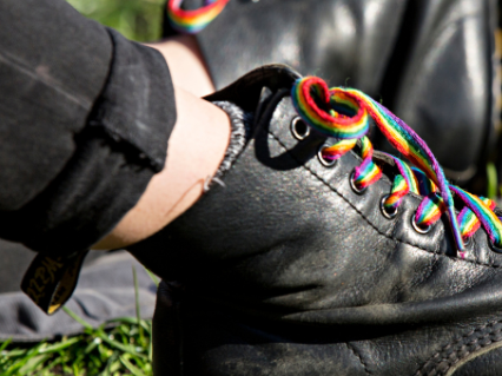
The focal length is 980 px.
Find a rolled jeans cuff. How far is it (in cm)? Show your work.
Pixel: (104, 157)
Edges: (45, 254), (163, 58)
Size in the image = sqrt((163 - 45)**2 + (254 - 58)**2) = 229 px
Actual size ~ 9.0 cm
Distance from the camera = focal length * actual size / size in the image = 980 * 9.0 / 229 = 38.5 cm
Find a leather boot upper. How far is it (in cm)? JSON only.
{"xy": [413, 294], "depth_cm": 43.8}
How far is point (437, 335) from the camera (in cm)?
44.1
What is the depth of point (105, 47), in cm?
38.7
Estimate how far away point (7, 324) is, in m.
0.559
